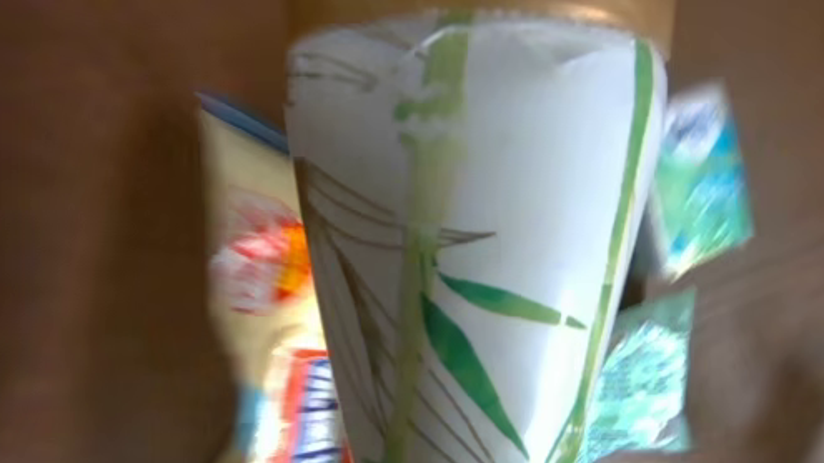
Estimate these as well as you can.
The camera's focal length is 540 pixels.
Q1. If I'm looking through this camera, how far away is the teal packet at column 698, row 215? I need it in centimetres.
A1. About 24.5 cm from the camera.

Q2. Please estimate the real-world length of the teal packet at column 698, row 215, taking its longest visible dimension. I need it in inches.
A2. That's around 3.0 in.

